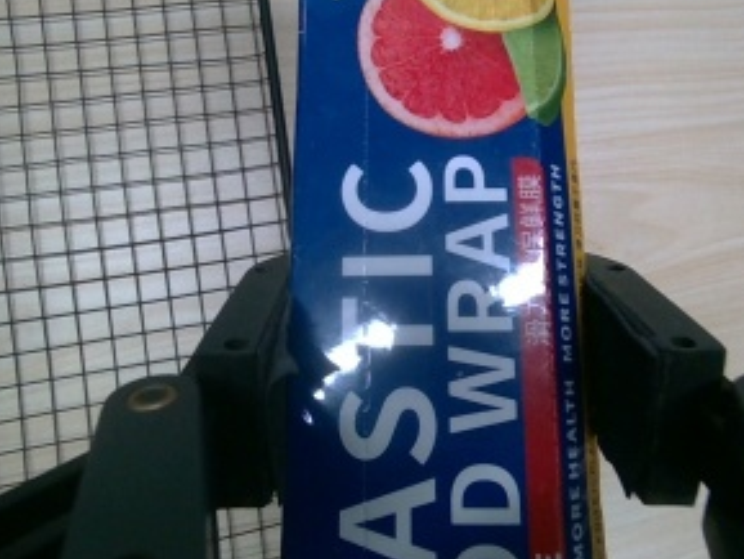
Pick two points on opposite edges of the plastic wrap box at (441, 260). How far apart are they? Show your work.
True size ≈ 3.9 cm
Edges: (292, 260), (572, 260)
Size in the image = 572 − 292 = 280 px
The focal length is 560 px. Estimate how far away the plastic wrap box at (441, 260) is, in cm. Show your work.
Distance = focal length × true size ÷ size in the image = 560 × 3.9 ÷ 280 = 7.8 cm
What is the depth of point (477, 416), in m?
0.07
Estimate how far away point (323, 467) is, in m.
0.07
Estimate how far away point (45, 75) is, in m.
0.24
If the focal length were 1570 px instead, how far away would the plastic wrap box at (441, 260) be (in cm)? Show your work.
Distance = focal length × true size ÷ size in the image = 1570 × 3.9 ÷ 280 = 21.9 cm
